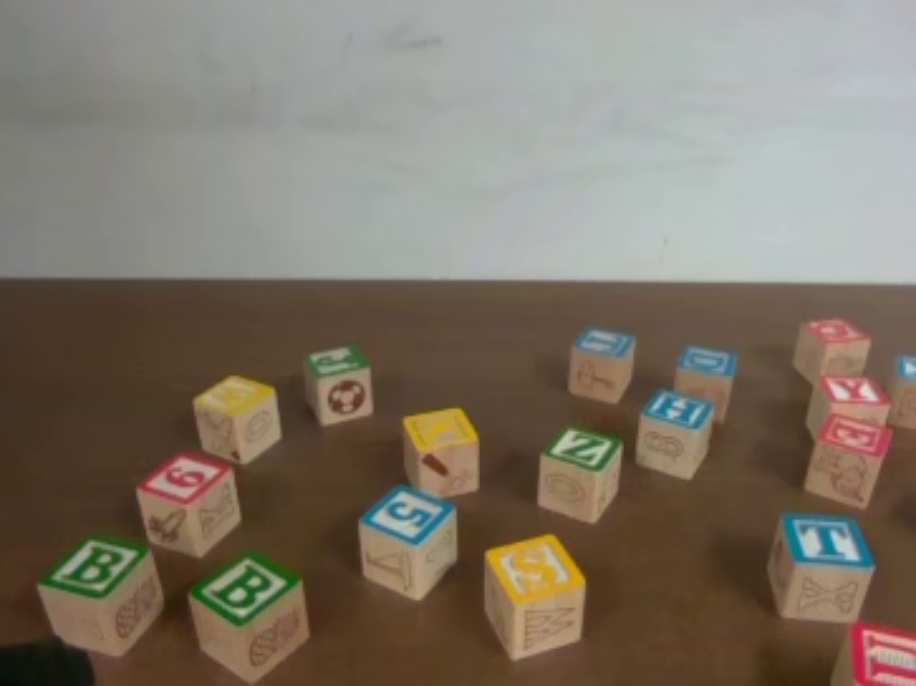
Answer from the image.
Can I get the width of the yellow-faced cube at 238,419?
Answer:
4 cm
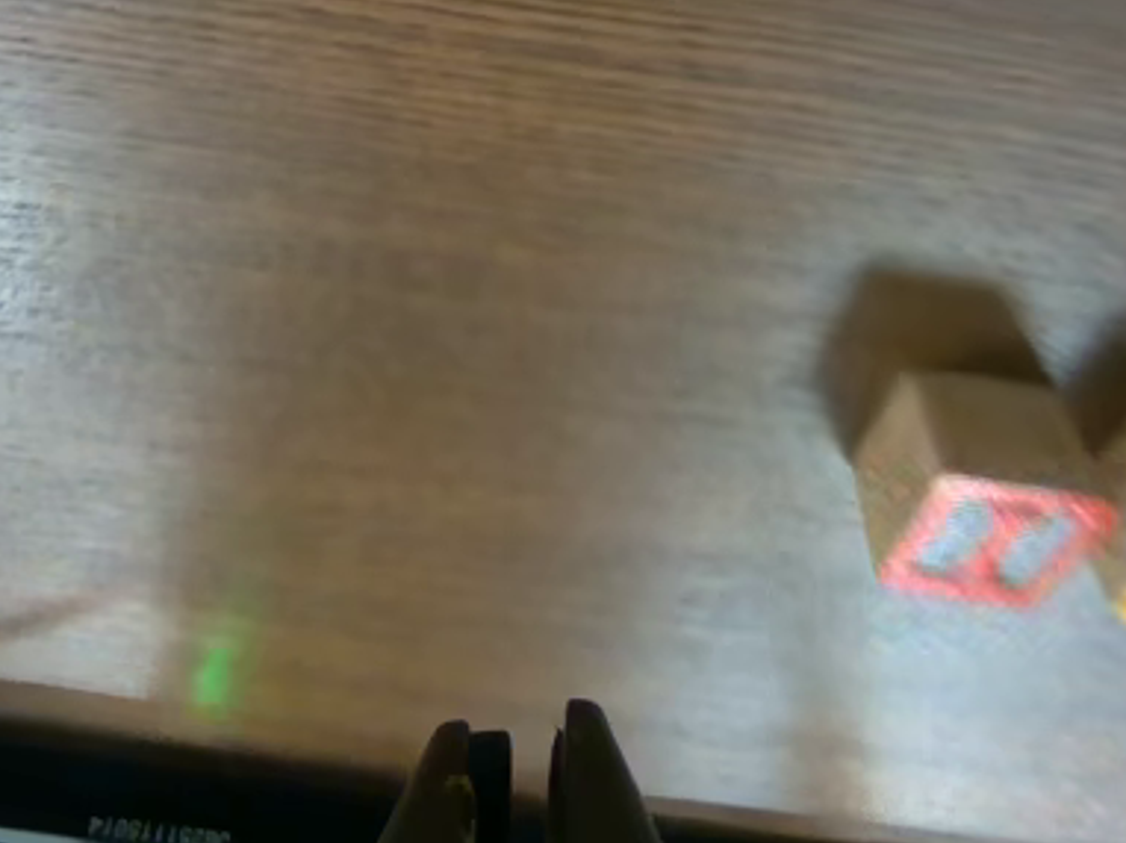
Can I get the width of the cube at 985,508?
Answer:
4 cm
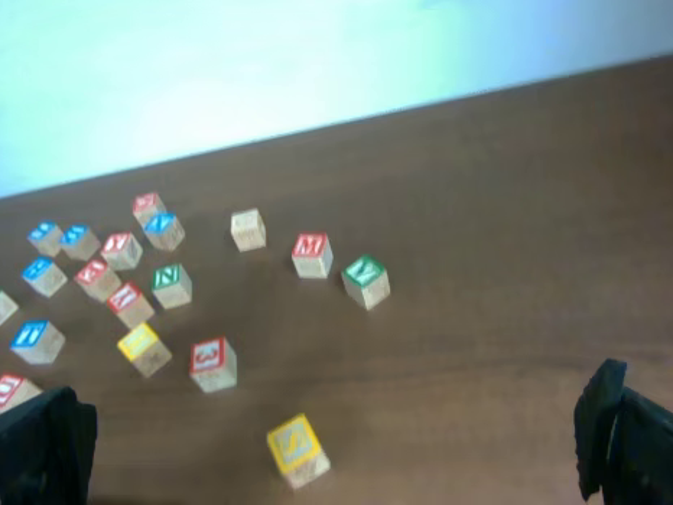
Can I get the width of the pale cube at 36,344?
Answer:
4 cm
